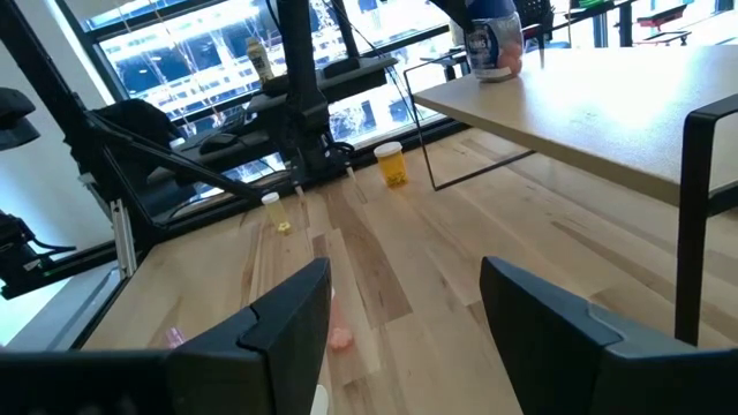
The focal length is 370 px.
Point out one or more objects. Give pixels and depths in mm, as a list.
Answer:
- shelf board [588,110]: 264 mm

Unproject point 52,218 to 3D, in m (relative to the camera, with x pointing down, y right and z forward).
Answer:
(0.073, -2.246, 2.551)

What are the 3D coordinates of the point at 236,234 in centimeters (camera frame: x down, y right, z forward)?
(4.7, -24.4, 64.8)

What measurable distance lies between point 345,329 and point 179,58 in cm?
346.0

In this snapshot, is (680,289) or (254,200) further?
(254,200)

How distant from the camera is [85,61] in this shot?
2.825 metres

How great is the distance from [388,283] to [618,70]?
294 mm

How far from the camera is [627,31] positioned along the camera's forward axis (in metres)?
2.986

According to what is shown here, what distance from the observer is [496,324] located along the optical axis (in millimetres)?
94

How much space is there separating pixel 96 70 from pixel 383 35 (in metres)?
2.351

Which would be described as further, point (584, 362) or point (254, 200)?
point (254, 200)

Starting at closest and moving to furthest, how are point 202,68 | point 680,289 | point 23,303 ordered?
point 680,289 < point 23,303 < point 202,68

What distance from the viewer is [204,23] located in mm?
3031

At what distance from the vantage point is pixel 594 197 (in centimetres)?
42.5

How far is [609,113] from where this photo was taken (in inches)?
9.73

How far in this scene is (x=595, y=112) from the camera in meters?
0.256

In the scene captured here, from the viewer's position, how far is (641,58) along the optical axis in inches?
13.30

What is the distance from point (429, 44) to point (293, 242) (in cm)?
315.4
